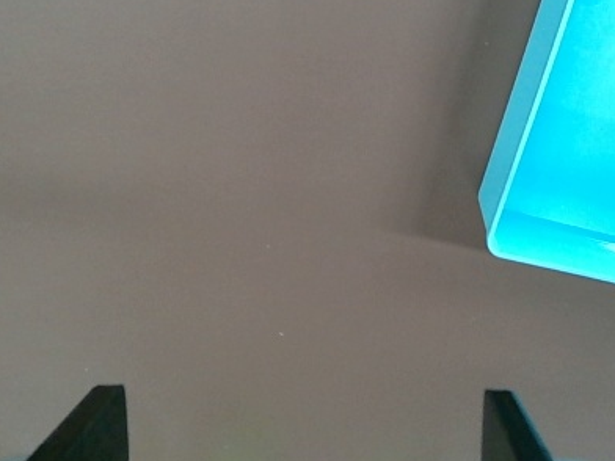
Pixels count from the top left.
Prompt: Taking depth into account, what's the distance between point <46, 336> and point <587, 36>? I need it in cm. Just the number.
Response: 59.8

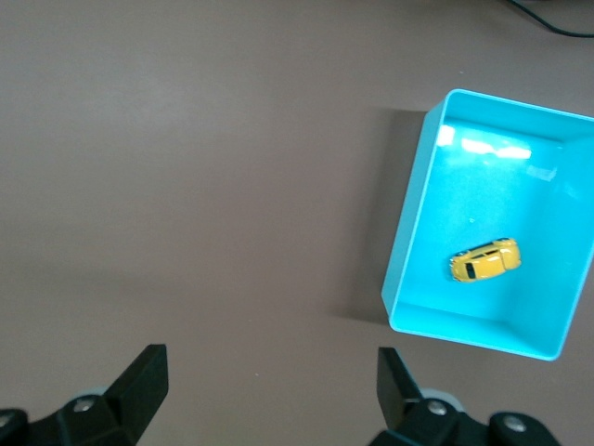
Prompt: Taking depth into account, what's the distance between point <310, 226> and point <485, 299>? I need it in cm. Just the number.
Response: 31.2

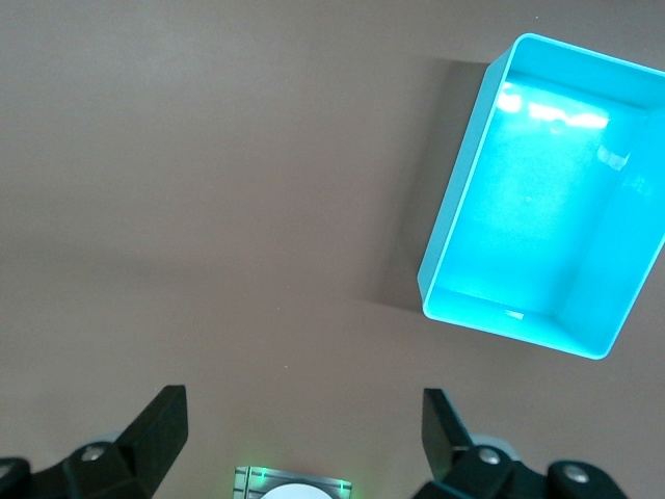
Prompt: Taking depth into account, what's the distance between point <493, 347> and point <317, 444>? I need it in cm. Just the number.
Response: 31.8

